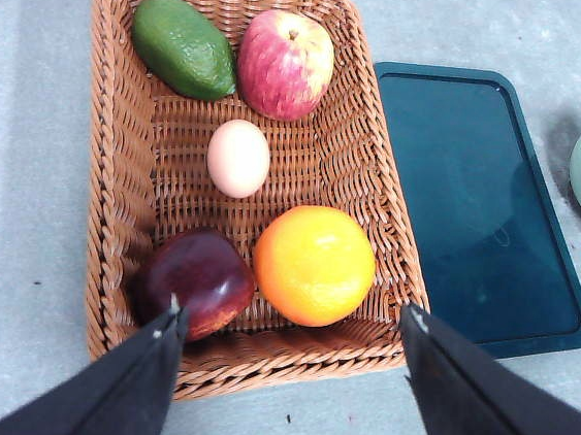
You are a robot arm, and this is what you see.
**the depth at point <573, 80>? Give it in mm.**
Approximately 512 millimetres.

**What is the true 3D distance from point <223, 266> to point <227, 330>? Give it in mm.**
Approximately 66 millimetres.

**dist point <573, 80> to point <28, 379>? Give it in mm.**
Approximately 575 millimetres.

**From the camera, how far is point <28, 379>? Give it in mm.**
Approximately 281 millimetres.

